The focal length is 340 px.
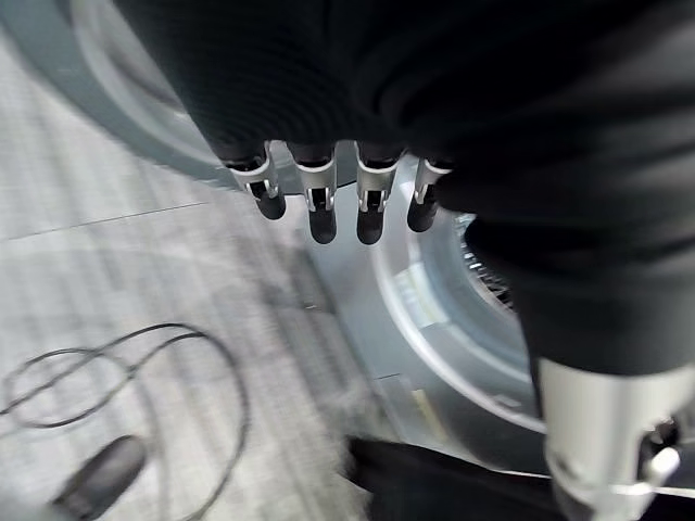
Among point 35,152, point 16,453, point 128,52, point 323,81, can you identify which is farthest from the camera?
point 35,152

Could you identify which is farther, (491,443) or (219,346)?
(219,346)

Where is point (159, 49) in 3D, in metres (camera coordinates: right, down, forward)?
(-0.037, -0.043, 0.062)

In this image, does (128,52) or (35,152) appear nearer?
(128,52)

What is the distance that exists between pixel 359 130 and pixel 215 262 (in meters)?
0.59

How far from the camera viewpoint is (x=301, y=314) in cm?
65.8

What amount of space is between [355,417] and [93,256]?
20.37 inches

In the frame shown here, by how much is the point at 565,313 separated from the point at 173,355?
1.920ft

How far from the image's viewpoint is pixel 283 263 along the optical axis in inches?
26.67

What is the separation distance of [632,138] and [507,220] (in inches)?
0.86

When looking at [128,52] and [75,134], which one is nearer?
[128,52]

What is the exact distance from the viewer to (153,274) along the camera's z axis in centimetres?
56.0

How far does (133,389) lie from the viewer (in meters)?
0.50

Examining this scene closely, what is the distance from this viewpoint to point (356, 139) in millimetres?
82

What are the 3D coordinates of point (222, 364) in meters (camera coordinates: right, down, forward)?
(-0.223, 0.138, 0.563)

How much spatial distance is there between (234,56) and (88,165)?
679mm

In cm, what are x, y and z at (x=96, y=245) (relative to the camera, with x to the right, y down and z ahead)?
(-41.1, -5.7, 53.4)

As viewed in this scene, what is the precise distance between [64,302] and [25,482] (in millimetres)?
234

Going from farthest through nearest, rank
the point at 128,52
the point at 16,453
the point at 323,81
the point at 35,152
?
the point at 35,152, the point at 16,453, the point at 128,52, the point at 323,81

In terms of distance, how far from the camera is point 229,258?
628 millimetres

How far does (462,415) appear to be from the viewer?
1.641ft

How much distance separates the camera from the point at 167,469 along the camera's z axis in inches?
19.04

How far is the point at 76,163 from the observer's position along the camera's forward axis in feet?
1.83
